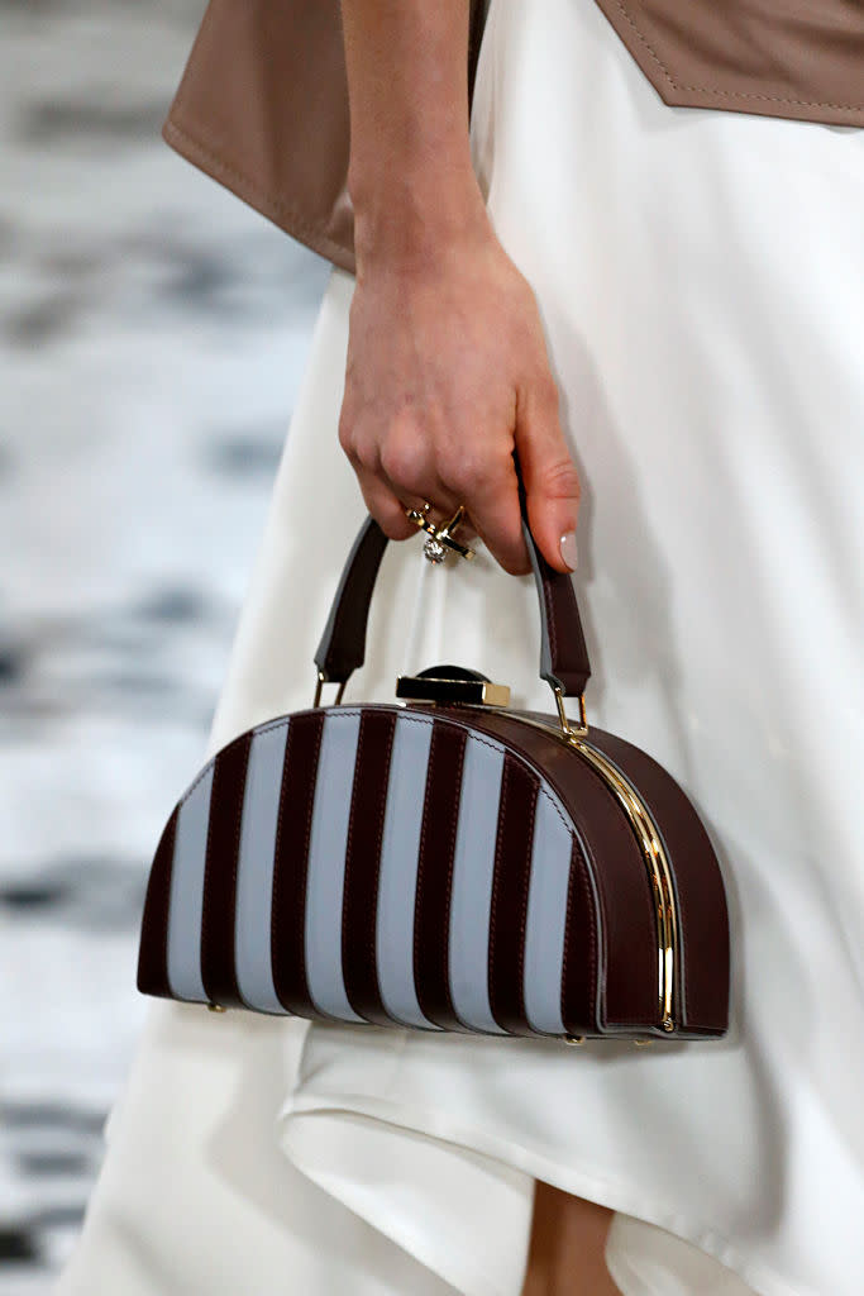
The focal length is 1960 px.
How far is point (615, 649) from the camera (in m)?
0.861
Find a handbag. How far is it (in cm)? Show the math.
Position in the image: (443, 857)
Edge pixels: (163, 835), (722, 882)
Apparent size = √((722 - 163)² + (882 - 835)²) = 561 px
Real size ≈ 23.1 cm
Depth = focal length × real size / apparent size = 1960 × 23.1 / 561 = 80.7 cm
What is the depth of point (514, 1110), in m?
0.849
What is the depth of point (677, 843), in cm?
79.2
